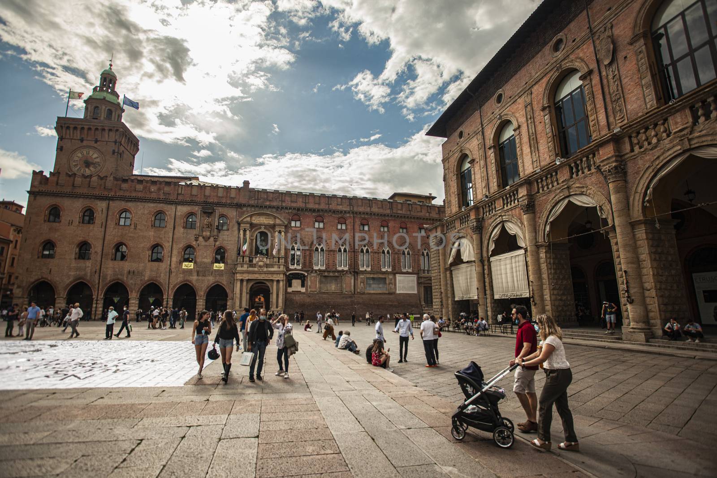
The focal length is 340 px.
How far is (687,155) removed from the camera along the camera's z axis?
967 centimetres

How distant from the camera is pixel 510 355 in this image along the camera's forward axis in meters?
10.4

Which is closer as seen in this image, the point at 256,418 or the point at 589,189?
the point at 256,418

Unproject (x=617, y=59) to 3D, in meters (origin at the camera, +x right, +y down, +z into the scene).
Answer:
(9.21, -6.38, 11.95)

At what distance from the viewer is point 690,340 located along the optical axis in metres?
9.47

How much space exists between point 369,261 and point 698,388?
106 ft

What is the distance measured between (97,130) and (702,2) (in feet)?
145

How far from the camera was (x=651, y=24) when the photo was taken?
11203 millimetres

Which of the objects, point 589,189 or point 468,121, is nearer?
point 589,189

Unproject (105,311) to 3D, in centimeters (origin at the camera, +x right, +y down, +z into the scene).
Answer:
(-2308, 663, 3069)

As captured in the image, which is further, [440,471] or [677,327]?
[677,327]

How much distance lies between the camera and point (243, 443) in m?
3.72

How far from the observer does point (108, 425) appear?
391 cm

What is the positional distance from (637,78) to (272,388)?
1459 cm

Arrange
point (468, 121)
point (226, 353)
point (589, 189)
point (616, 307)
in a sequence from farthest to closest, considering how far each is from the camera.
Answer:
point (468, 121), point (616, 307), point (589, 189), point (226, 353)

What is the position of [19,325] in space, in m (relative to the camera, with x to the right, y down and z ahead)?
(-5.91, 1.51, 5.85)

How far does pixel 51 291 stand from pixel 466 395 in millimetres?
38755

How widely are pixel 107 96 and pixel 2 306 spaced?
74.2 feet

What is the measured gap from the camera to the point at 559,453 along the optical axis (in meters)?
3.79

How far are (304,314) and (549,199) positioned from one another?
25.9 meters

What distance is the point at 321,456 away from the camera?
11.4 feet

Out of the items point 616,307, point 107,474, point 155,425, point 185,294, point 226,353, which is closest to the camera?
point 107,474

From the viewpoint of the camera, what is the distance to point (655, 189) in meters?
10.6
